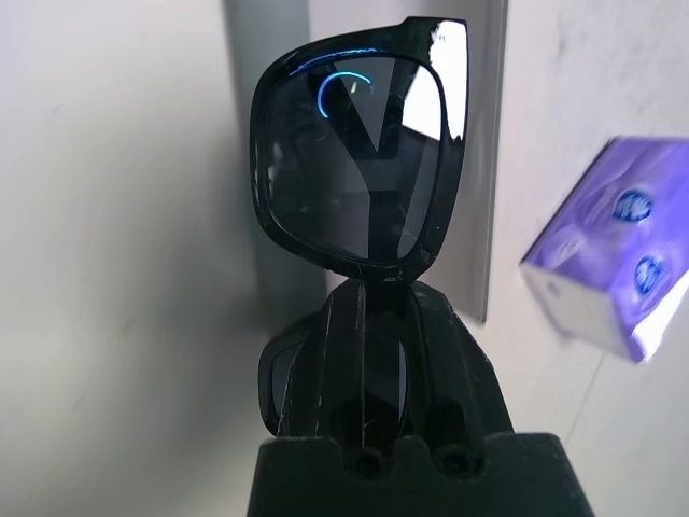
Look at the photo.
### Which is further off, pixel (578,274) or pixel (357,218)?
Pixel (578,274) is the more distant one.

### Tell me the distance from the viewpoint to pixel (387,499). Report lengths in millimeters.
Somewhere near 54mm.

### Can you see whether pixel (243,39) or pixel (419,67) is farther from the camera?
Pixel (243,39) is more distant.

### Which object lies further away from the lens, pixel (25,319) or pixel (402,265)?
The farther one is pixel (25,319).

